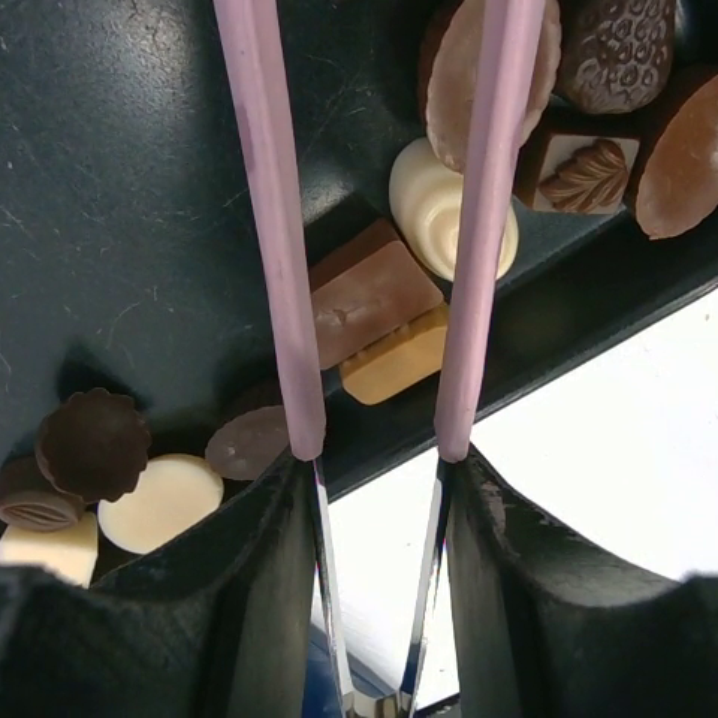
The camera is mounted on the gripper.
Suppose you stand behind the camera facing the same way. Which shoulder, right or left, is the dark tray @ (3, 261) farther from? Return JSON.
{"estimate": "right"}
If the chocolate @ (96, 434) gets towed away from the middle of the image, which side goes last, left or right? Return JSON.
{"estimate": "right"}
